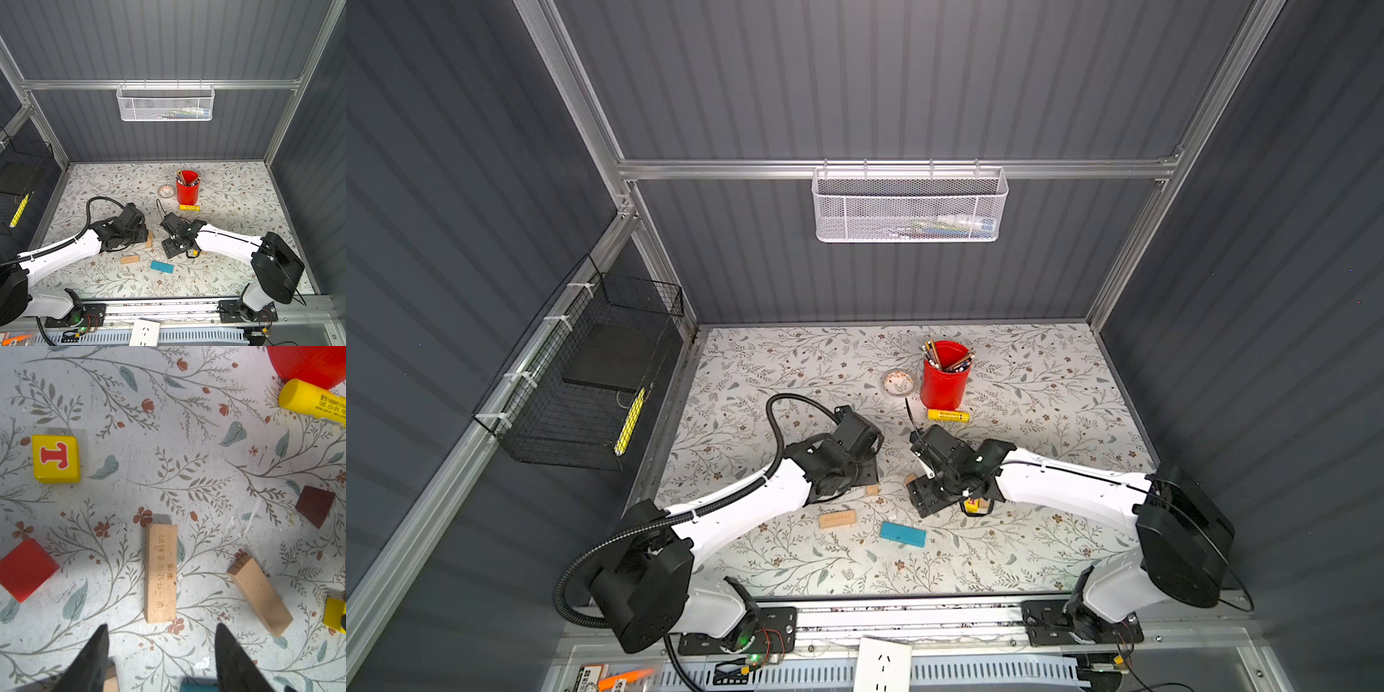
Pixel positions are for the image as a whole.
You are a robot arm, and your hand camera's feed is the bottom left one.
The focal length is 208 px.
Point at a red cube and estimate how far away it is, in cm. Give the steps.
Position in the image: (24, 570)
Opposite edges: (9, 552), (39, 586)
Size in the image = sqrt((39 - 9)**2 + (586 - 552)**2) = 45 px
Real size ~ 3.0 cm
Depth = focal length * real size / size in the image = 208 * 3.0 / 45 = 13.9 cm
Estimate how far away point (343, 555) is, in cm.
24.4
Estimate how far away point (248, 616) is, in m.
0.209
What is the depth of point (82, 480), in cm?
17.1
